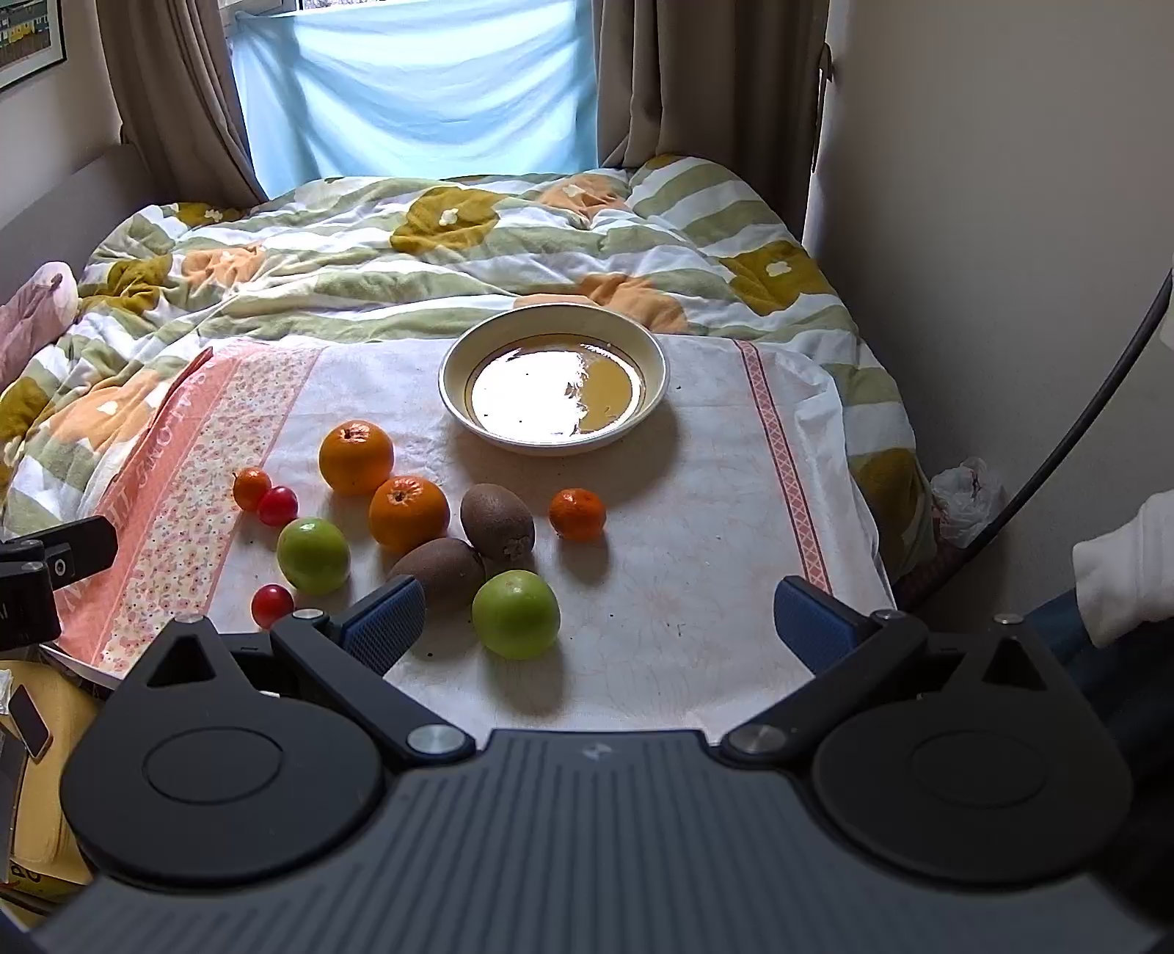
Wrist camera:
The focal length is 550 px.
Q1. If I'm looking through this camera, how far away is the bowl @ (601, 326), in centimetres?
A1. 53 cm

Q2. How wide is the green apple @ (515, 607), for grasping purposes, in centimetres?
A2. 5 cm

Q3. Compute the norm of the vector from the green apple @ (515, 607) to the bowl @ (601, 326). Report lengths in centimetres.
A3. 31 cm

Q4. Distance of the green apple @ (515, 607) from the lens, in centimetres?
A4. 30 cm

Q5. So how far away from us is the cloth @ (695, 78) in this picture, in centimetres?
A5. 109 cm

